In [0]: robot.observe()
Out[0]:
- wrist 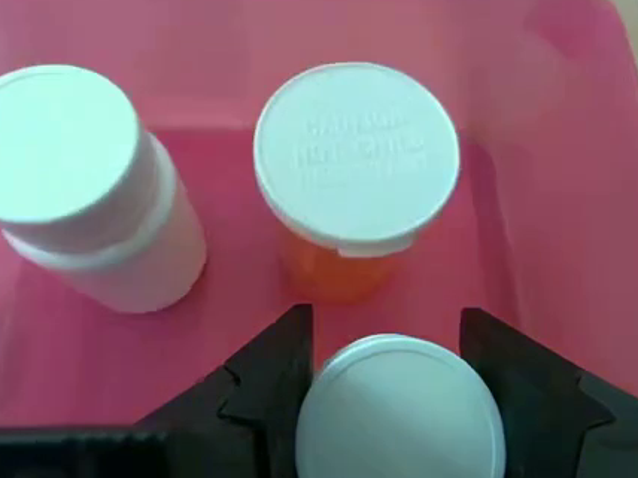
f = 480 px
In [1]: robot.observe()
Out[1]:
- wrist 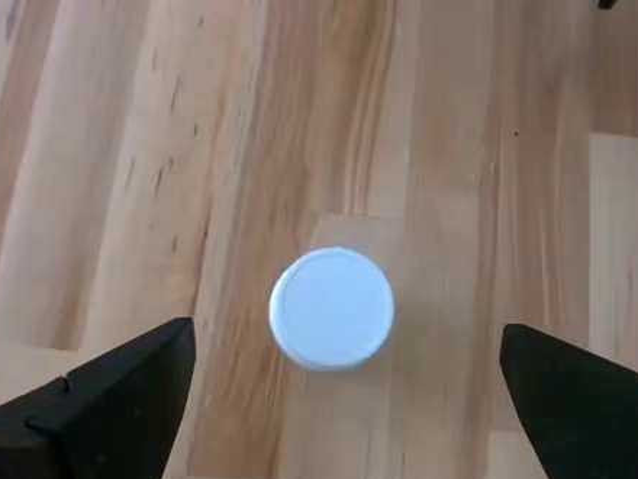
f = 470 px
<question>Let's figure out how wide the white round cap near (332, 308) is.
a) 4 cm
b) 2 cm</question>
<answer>a</answer>
